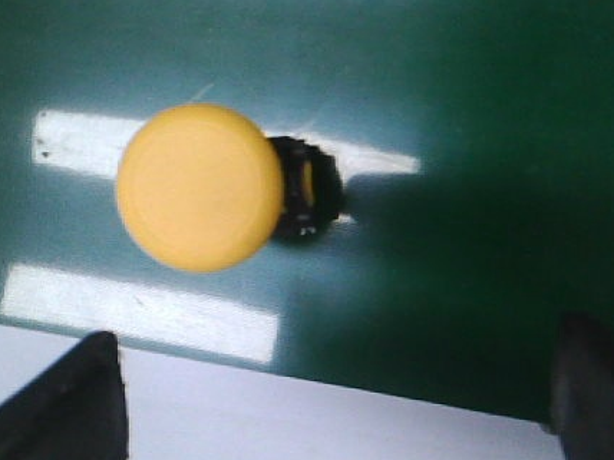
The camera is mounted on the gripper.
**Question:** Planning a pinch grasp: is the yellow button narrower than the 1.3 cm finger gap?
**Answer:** No.

